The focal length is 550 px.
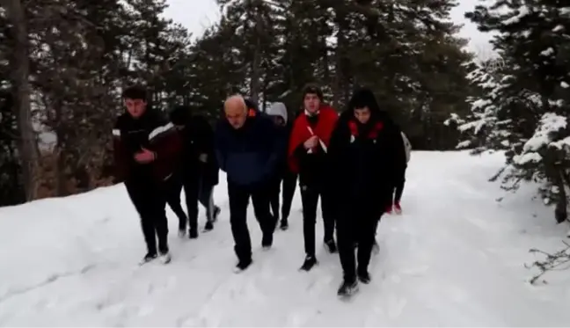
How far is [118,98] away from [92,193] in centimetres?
1353

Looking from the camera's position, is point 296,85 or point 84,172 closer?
point 84,172

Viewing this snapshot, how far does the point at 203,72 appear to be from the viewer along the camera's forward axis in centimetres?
3000

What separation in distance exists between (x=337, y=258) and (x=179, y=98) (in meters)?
27.0

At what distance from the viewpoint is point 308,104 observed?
602 cm

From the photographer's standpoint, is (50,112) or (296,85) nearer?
(50,112)

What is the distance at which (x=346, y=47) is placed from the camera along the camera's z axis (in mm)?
23516

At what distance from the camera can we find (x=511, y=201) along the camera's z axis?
9.45m

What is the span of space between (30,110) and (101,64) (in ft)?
29.7

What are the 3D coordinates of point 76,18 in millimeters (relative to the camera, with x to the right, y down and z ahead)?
(-4849, -3369, 12727)

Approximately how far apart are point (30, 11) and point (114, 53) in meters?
13.1

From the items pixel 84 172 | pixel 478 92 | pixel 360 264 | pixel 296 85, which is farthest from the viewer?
pixel 296 85

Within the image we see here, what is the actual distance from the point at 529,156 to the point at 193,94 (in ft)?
88.4

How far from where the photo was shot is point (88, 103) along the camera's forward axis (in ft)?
57.8

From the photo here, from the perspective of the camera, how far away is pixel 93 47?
1579 centimetres

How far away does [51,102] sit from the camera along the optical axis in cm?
1550

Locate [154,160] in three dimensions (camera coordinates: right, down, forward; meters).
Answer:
(-1.45, -0.04, 6.07)

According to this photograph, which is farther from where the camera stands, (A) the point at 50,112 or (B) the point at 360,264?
(A) the point at 50,112

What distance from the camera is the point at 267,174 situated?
5988mm

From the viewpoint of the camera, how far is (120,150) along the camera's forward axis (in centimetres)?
602

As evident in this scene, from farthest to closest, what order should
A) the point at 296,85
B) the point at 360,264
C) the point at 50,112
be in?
the point at 296,85
the point at 50,112
the point at 360,264

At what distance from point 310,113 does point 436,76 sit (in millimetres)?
20968

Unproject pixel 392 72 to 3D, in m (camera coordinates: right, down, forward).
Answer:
(4.77, -4.05, 24.27)
